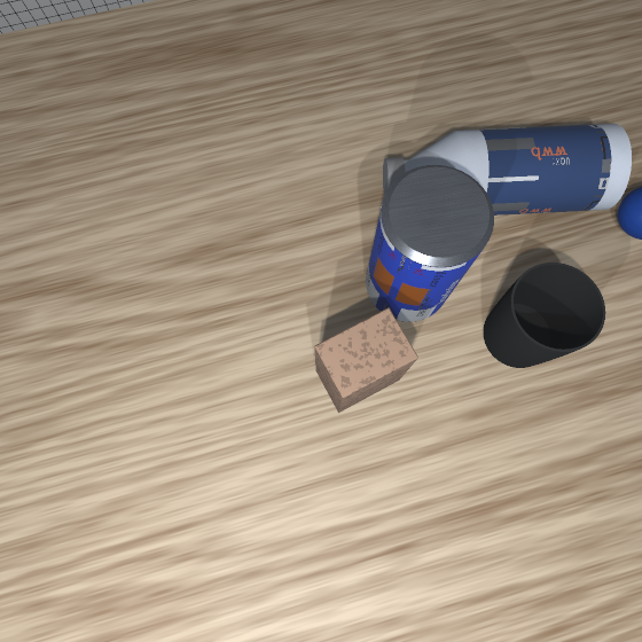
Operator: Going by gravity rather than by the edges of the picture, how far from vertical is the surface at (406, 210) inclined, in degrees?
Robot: 90
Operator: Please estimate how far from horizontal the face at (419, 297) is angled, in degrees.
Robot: 90
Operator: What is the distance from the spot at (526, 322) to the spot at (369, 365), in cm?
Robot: 16.3
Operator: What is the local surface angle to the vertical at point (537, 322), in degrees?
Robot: 89
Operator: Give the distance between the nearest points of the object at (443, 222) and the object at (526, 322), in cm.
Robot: 3.1
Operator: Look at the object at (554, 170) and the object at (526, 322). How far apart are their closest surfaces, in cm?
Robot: 6.2
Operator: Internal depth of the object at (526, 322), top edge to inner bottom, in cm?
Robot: 7.2
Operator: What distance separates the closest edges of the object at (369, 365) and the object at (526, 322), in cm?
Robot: 7.0
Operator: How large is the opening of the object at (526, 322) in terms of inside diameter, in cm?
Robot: 5.7
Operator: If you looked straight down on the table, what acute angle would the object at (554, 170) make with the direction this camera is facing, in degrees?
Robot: 87
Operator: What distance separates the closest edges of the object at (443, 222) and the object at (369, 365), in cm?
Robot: 2.0
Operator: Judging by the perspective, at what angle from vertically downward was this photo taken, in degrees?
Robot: 16
